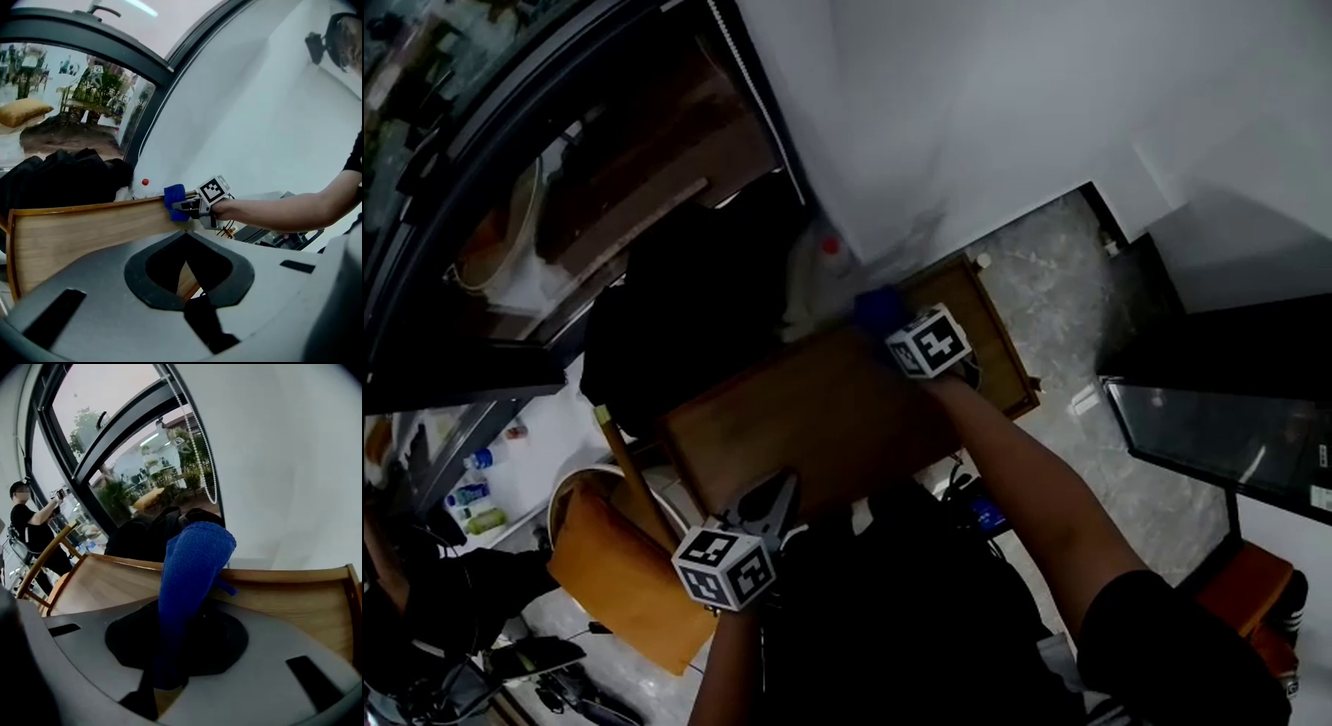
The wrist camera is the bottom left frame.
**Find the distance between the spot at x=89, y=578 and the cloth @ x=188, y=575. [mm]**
That's roughly 283 mm.

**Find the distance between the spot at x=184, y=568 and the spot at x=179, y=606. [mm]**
That's roughly 32 mm.

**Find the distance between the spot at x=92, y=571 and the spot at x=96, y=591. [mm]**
That's roughly 96 mm.

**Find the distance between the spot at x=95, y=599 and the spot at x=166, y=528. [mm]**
That's roughly 312 mm.

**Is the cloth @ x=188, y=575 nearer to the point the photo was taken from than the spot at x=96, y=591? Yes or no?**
Yes.

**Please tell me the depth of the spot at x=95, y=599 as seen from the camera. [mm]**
Close to 156 mm.

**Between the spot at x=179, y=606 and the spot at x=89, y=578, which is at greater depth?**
I think the spot at x=89, y=578.

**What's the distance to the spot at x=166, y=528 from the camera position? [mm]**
Looks like 397 mm.

